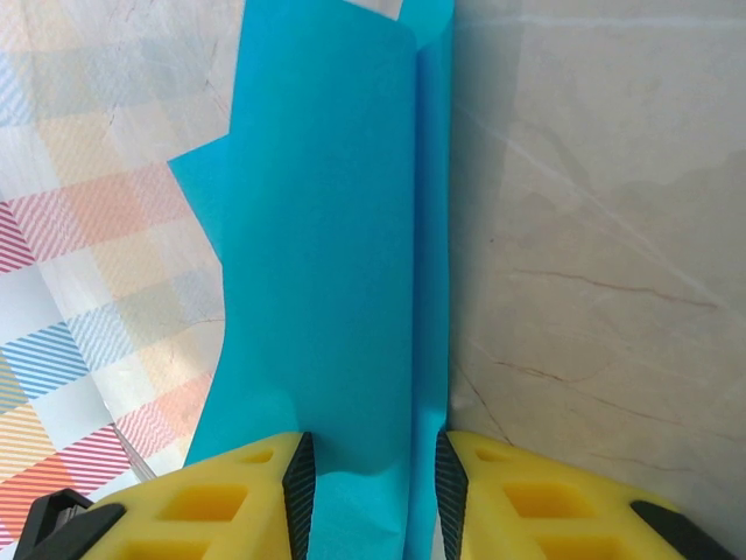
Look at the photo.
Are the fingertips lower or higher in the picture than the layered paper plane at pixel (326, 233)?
lower
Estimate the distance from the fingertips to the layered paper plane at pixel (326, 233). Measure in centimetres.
~4.7 cm
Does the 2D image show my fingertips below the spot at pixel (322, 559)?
no
